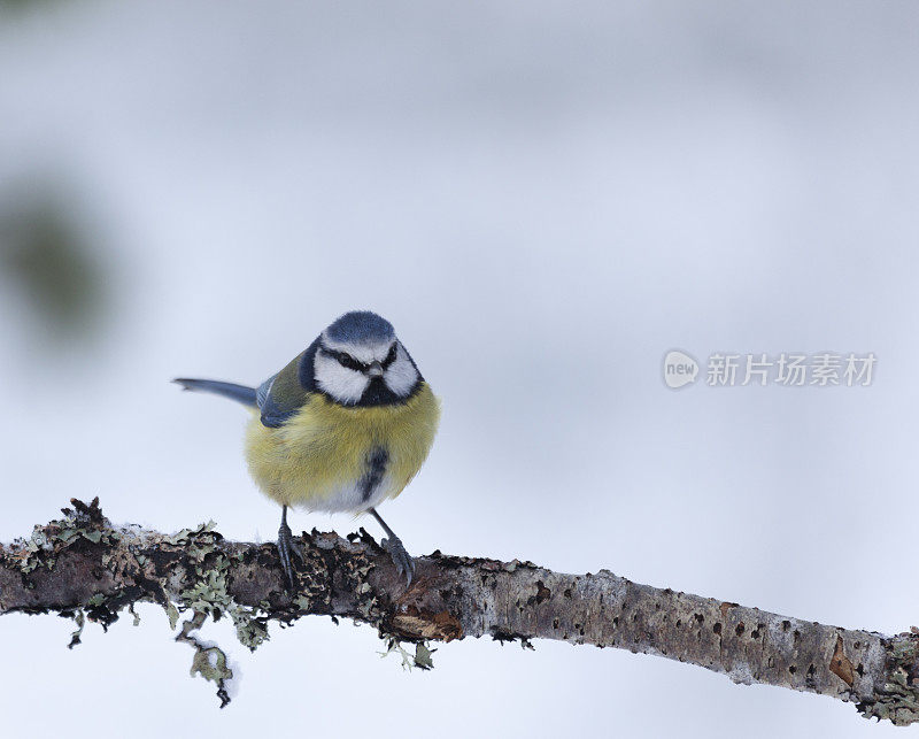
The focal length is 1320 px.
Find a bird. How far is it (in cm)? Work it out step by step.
Pixel: (338, 428)
Opposite edges: (292, 589), (370, 313)
Size in the image = √((370 − 292)² + (589 − 313)²) = 287 px
Real size ≈ 7.9 cm
Depth = focal length × real size ÷ size in the image = 1320 × 7.9 ÷ 287 = 36.3 cm
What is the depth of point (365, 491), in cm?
36.7
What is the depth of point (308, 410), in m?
0.366
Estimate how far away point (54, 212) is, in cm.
30.4
